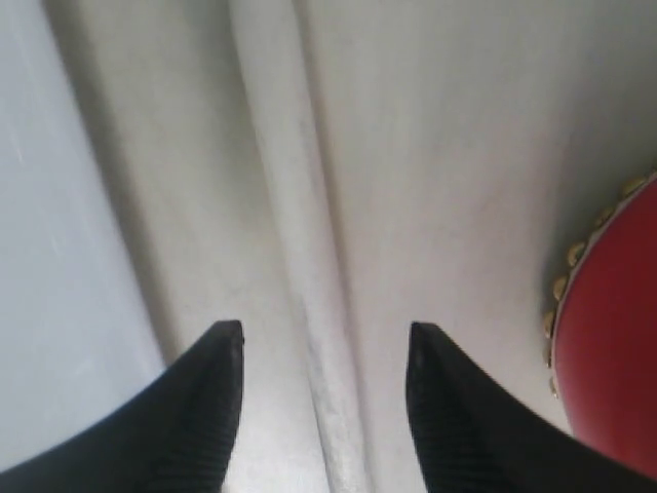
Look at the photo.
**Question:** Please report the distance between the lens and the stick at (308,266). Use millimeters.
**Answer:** Estimated at 141 millimeters.

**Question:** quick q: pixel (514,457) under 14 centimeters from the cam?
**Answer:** yes

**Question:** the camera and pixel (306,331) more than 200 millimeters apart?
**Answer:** no

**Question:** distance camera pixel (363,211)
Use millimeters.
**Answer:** The depth is 137 millimeters.

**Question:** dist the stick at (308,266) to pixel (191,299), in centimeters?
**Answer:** Best guess: 3.3 centimeters.

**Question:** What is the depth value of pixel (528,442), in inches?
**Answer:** I'd estimate 2.8 inches.

